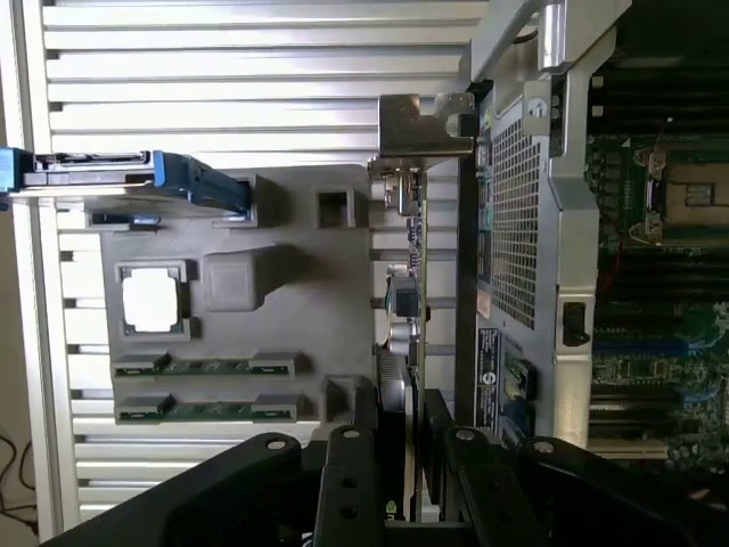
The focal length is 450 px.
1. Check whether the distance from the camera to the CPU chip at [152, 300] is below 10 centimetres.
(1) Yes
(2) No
(2) No
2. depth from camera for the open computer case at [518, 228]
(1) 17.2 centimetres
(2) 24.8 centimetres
(2) 24.8 centimetres
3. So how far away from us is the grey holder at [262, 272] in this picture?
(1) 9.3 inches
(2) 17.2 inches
(1) 9.3 inches
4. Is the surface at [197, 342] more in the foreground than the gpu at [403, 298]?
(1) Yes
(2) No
(2) No
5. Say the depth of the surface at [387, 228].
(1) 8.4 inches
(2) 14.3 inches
(2) 14.3 inches
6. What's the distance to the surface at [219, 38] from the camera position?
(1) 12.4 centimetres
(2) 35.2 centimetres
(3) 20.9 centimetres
(2) 35.2 centimetres
